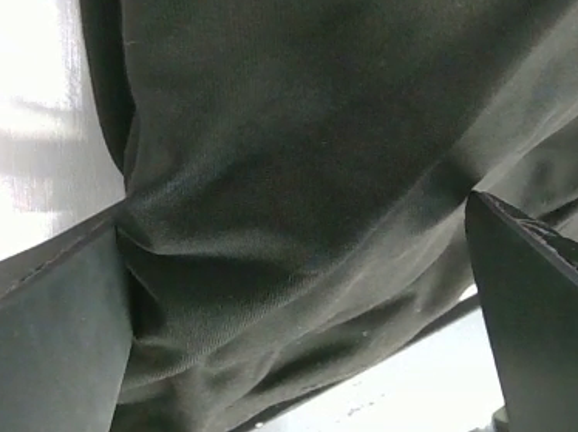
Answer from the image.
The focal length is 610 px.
Operator: Operator check: the black cloth located at column 404, row 33 left or right of TCP?
Robot: The black cloth located at column 404, row 33? right.
Operator: How far forward until the jaws are level with the black cloth located at column 404, row 33 (centimeters)? Roughly is fine.
Robot: Estimated 1 cm.
